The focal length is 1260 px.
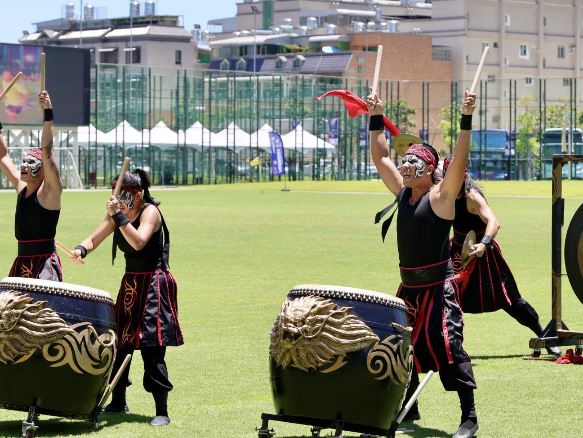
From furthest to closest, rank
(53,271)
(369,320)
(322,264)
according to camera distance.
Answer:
(322,264), (53,271), (369,320)

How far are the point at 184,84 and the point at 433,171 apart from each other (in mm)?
71533

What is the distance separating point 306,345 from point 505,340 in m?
5.79

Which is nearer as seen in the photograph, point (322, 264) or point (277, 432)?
point (277, 432)

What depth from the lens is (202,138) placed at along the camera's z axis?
243 ft

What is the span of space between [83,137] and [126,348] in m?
62.0

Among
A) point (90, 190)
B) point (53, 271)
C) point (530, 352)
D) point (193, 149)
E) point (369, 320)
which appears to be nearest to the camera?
point (369, 320)

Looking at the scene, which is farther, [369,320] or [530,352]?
[530,352]

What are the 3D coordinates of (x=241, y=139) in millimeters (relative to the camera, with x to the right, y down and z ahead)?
(-3161, -5011, 79477)

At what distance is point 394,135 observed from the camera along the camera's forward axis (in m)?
11.6

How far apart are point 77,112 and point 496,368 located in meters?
52.2

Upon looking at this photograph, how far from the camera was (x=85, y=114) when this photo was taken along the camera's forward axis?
2453 inches

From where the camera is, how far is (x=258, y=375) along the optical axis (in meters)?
11.0

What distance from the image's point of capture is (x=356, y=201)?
1976 inches

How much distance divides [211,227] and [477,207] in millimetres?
20355

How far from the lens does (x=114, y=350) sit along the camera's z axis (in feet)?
28.1

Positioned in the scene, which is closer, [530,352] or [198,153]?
[530,352]

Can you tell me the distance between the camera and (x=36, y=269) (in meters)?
10.1

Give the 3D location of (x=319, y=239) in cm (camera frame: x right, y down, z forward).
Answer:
(61, 44, 2754)

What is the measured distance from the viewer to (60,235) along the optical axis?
2821cm

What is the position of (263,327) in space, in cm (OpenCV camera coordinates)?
(-31, 120, 1401)

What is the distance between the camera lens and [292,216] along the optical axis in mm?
37306

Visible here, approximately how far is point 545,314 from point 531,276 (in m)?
4.61
